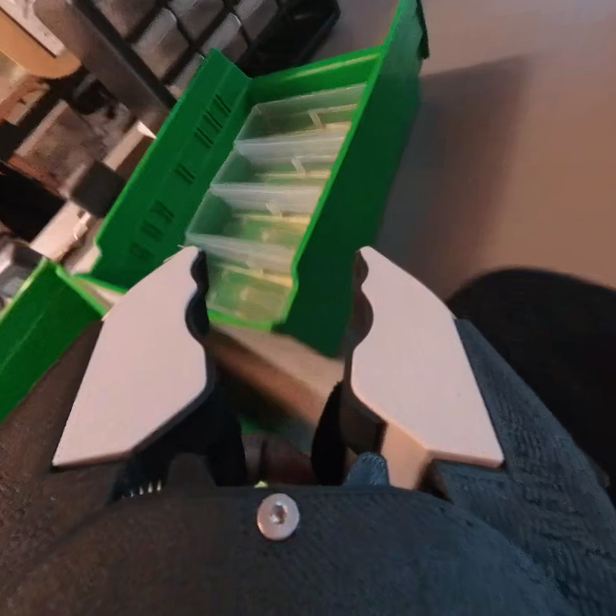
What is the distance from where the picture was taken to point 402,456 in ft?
0.227

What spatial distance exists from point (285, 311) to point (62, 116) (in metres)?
4.454

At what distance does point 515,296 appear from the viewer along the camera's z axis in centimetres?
20.9

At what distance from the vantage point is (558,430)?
7.1 cm

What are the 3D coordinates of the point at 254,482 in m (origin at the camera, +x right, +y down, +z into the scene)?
(-0.033, 0.101, 0.214)

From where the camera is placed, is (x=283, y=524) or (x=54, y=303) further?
(x=54, y=303)

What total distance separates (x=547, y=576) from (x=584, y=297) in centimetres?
18.9

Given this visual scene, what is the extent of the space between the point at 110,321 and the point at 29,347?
32.2 centimetres

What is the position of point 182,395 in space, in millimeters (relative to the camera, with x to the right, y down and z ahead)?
(-26, 17, 71)

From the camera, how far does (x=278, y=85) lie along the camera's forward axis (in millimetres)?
356

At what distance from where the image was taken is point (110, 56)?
29.8 centimetres

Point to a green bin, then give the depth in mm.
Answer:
(356, 175), 221 mm

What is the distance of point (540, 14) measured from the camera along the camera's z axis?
299mm

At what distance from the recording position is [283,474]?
218 mm

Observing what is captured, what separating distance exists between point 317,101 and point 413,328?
0.317 metres

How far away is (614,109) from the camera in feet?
0.791
